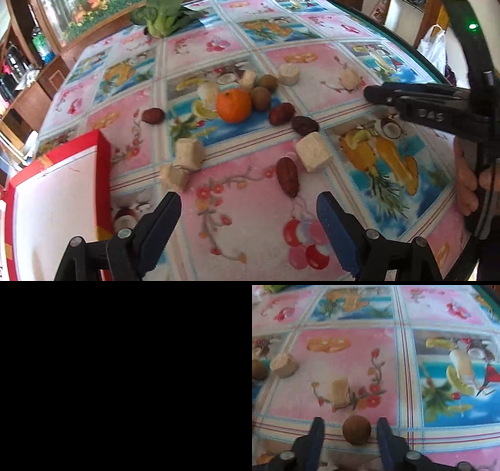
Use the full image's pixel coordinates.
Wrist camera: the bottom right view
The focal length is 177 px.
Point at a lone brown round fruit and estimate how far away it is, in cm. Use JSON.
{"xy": [357, 429], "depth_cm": 12.0}
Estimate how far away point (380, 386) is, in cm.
15.9
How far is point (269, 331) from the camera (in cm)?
24.8
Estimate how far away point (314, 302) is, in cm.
28.5
